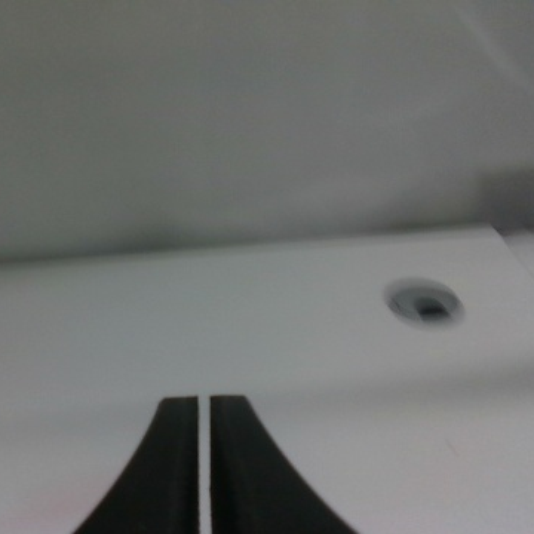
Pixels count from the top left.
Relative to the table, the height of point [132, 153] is 0.110 metres.
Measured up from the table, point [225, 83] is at 0.166 metres.
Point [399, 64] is 0.171 metres above the table.
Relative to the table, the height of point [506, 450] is 0.000 metres.
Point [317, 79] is 0.164 metres above the table.
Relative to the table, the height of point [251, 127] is 0.126 metres.
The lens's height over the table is 0.310 metres.
